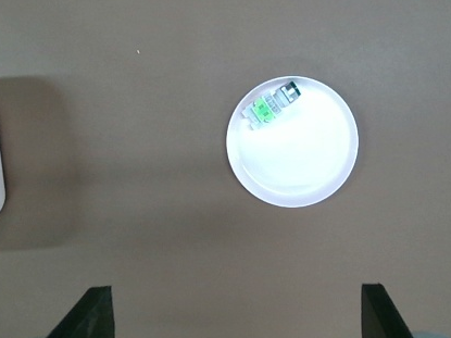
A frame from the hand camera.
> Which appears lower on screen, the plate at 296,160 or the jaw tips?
The jaw tips are lower in the image.
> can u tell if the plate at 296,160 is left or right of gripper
From what I can see, right.
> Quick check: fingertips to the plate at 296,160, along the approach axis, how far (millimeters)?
About 443 millimeters along the axis.
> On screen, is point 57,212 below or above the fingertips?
Point 57,212 appears above the fingertips in the camera image.
